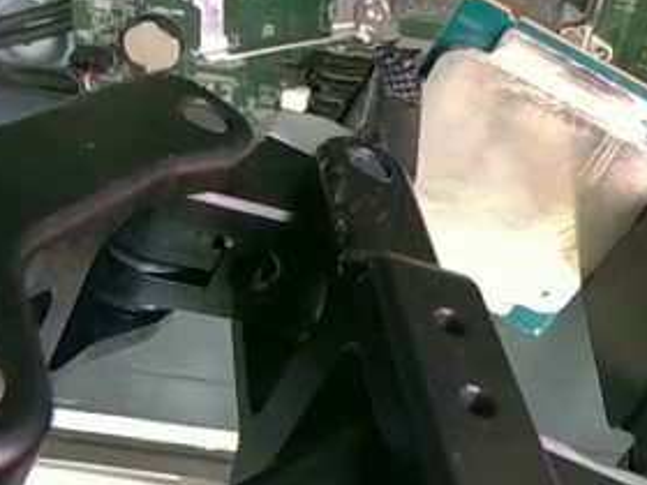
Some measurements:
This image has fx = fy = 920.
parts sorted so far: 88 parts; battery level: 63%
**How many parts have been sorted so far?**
So far, 88 parts have been sorted.

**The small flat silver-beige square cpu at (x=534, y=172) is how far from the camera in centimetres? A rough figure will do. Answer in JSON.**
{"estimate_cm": 14}

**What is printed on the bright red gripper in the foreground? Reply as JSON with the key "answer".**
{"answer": "The gripper in the foreground is black, not red, and no printing can be seen on it."}

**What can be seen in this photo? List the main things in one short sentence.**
There are black gripper parts, green circuit boards, a shiny silver square chip with a teal edge, and a round beige disk.

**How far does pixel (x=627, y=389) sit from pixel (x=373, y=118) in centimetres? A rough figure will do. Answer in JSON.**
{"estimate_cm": 5}

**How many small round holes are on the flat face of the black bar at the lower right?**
Two holes

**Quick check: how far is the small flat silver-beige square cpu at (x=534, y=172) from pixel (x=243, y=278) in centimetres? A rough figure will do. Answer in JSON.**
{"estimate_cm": 6}

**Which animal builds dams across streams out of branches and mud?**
Beavers build dams out of branches and mud.

